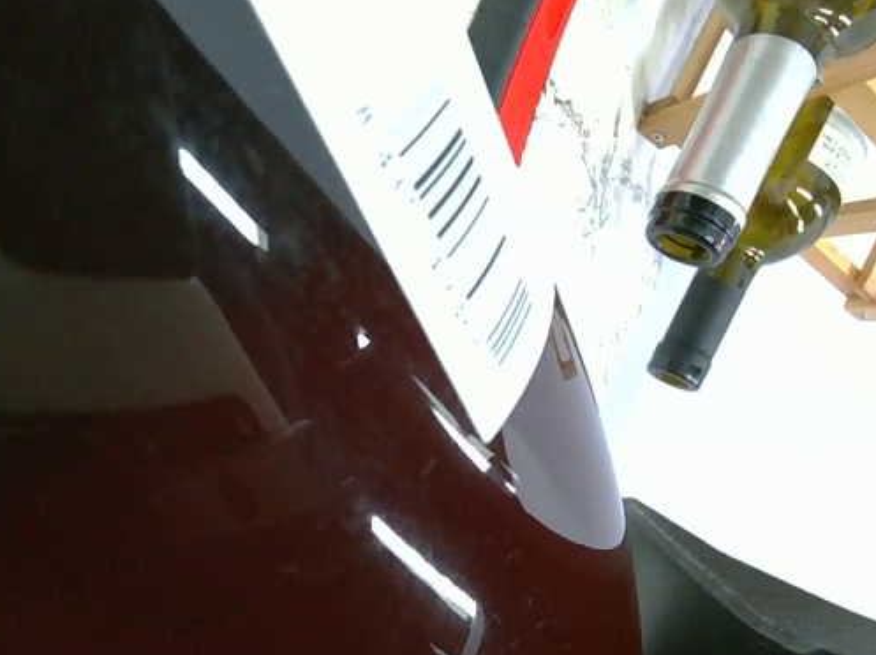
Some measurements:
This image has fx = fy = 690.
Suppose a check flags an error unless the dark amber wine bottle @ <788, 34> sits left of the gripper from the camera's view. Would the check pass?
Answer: No.
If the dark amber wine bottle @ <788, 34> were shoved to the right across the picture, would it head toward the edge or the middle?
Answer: The edge.
